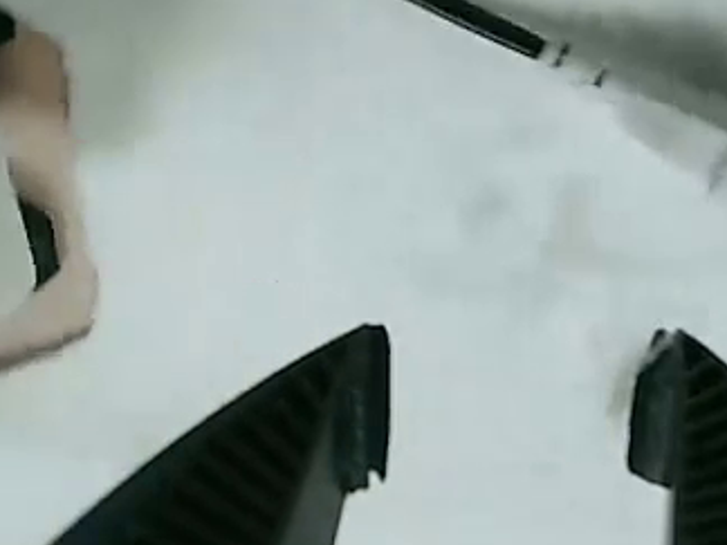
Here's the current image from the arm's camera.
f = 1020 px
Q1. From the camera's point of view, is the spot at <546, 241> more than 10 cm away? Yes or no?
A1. yes

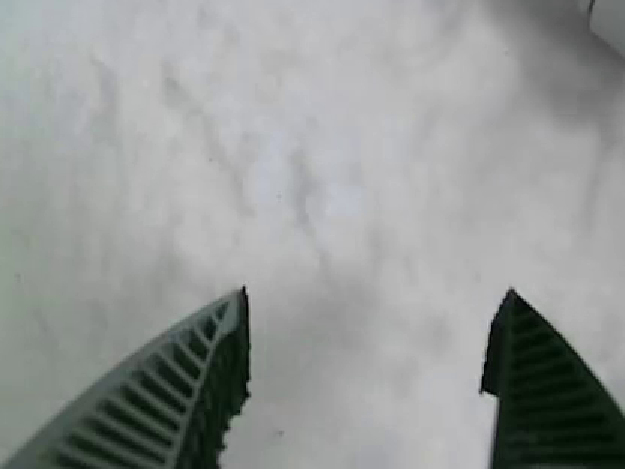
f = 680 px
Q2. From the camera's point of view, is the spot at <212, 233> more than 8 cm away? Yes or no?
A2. yes

